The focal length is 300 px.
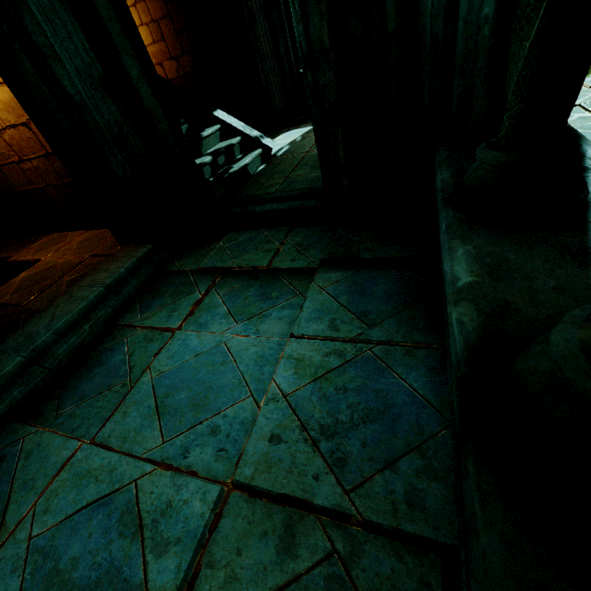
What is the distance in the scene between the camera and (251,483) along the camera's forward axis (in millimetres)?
1332

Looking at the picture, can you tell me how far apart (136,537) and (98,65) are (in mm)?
3480

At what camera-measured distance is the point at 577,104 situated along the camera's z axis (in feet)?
12.6

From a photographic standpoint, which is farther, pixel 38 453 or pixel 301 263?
pixel 301 263

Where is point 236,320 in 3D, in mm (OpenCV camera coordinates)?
(-462, 200, 2330)

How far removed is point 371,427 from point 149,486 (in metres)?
1.12

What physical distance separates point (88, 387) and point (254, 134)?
463 cm

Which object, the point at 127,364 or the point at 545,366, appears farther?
the point at 127,364

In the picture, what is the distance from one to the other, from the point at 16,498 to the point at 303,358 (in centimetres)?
169

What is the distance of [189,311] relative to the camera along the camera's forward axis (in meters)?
2.53

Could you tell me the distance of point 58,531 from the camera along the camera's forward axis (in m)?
1.38

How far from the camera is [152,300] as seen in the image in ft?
9.23

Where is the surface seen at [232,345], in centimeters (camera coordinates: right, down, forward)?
(-45, 36, 209)

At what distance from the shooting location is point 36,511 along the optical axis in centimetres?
148

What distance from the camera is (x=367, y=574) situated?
1049 millimetres

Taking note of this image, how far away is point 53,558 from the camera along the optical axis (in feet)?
4.26

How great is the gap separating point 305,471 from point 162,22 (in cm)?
983

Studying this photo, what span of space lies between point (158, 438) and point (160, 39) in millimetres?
9452

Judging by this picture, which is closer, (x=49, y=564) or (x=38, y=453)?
(x=49, y=564)

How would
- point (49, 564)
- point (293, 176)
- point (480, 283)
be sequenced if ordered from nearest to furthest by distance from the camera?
point (480, 283) < point (49, 564) < point (293, 176)

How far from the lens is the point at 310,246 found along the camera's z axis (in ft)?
9.40

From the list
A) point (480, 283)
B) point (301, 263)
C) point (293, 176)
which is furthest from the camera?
point (293, 176)

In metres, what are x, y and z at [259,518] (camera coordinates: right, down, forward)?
(-0.16, 0.95, 1.26)
